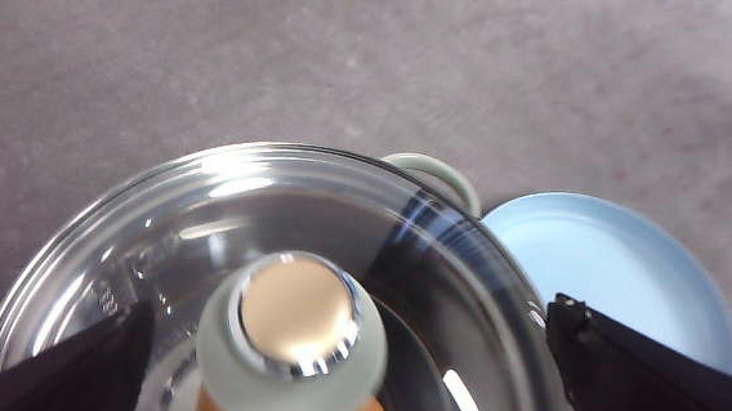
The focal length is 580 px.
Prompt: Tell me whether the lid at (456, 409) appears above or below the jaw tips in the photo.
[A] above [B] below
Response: B

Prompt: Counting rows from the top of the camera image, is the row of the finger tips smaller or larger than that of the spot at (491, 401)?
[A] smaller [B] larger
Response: A

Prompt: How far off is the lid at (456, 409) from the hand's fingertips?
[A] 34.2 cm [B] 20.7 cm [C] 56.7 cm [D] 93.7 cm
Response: B

